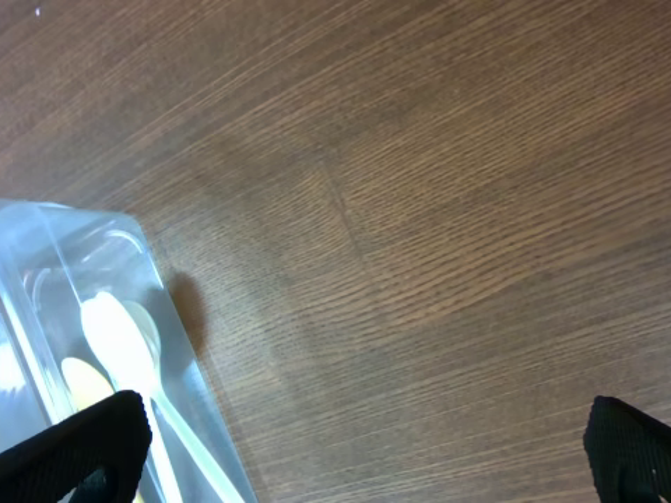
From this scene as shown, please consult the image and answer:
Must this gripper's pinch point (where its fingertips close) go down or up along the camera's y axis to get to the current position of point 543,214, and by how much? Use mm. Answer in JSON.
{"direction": "up", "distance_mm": 52}

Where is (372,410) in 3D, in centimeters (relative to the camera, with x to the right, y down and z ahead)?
(2.0, 8.5, 24.4)

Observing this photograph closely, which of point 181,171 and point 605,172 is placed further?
point 181,171

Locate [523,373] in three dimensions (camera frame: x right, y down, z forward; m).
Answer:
(0.092, 0.060, 0.217)

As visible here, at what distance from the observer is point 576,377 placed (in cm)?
20.9

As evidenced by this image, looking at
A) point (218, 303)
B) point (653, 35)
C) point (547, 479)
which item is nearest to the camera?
point (653, 35)

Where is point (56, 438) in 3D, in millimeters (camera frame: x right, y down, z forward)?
(-43, 29, 73)

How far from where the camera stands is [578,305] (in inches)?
8.15

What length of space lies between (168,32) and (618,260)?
0.902 feet

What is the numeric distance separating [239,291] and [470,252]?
5.18 inches

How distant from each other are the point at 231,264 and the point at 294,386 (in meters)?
0.08

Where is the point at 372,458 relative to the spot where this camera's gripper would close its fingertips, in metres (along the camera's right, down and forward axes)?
(0.014, 0.078, 0.150)

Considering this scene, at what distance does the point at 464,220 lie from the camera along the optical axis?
22.2 cm

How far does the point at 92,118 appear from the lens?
29.3 cm

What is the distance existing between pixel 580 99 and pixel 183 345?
0.25 meters

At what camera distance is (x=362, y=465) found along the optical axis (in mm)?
247

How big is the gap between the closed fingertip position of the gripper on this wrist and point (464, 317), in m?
0.14

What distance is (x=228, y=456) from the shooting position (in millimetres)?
273

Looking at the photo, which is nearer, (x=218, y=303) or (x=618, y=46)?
(x=618, y=46)

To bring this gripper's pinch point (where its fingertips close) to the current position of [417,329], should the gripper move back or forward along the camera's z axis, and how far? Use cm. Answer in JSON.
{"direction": "forward", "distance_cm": 13.8}

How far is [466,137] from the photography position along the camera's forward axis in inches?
8.65

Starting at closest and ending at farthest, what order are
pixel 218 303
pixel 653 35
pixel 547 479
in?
pixel 653 35, pixel 547 479, pixel 218 303

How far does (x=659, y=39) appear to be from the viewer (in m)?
0.19

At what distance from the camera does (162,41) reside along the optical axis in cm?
27.4

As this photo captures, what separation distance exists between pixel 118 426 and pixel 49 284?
0.876 feet

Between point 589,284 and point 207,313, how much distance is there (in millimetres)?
207
